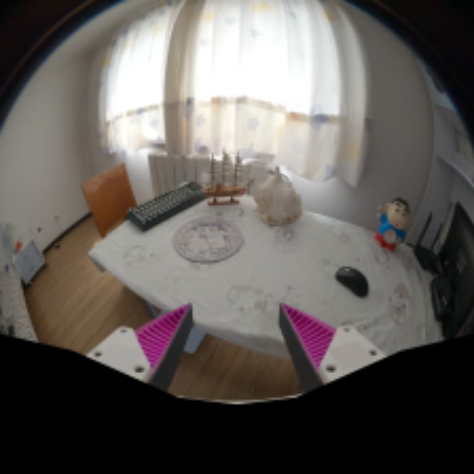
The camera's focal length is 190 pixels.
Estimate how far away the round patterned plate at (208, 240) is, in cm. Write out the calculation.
Actual span ≈ 21.8 cm
Opposite edges: (174, 240), (242, 240)
Span in the image = 242 − 174 = 68 px
Distance = focal length × actual span / span in the image = 190 × 21.8 / 68 = 60.9 cm
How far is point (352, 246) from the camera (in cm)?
59.8
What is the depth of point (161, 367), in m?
0.07
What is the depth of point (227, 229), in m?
0.64
